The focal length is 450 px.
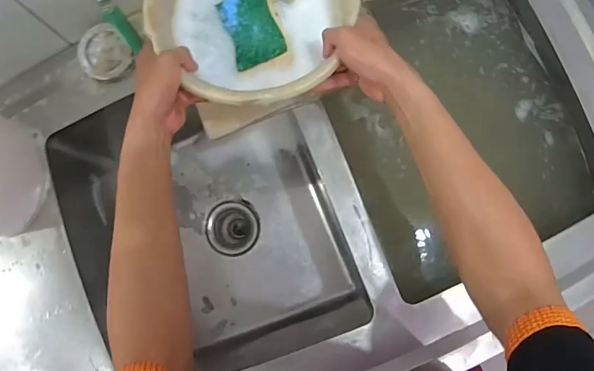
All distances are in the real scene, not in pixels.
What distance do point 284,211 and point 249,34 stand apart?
0.490 m

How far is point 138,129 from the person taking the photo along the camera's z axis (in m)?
0.417

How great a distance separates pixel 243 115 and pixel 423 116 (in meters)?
0.275

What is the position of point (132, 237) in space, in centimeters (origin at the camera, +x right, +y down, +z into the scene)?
(-14.8, 4.7, 38.0)

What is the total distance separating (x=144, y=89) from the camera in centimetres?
42.5

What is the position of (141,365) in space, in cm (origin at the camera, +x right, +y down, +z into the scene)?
(-13.0, 14.9, 33.3)

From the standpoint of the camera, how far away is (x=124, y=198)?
396mm

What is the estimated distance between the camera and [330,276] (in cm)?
91.0

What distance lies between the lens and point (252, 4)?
513mm

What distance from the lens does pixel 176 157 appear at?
3.165 ft

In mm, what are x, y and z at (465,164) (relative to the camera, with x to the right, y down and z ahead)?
(149, -18, 374)

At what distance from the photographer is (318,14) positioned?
20.66 inches

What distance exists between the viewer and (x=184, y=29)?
52.8 centimetres

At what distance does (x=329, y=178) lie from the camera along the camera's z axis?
62.9 cm
